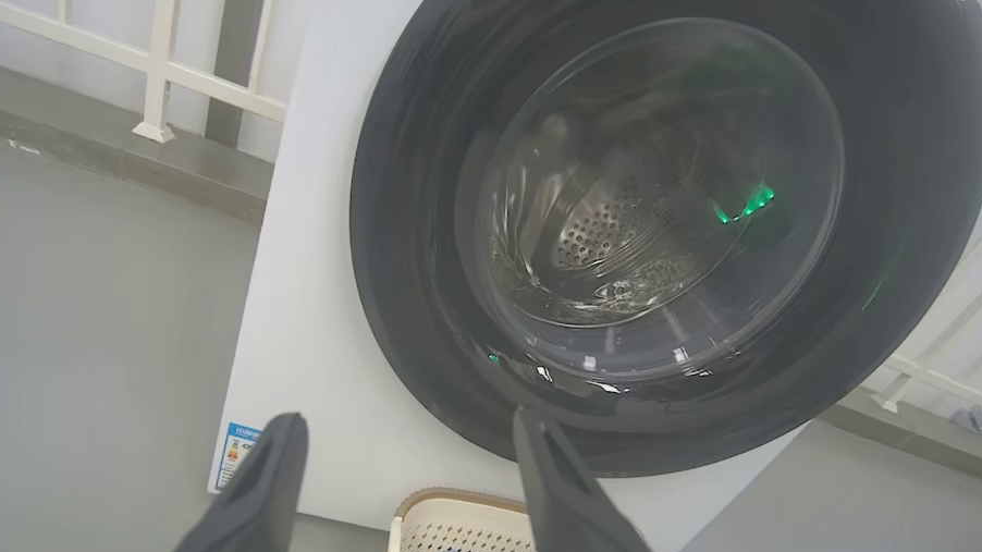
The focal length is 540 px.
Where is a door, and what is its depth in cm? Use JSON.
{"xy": [405, 307], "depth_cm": 43.1}
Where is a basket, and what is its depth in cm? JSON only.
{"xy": [427, 514], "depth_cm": 56.6}
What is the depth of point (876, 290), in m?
0.426
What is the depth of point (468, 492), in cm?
58.3
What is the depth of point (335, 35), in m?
0.344
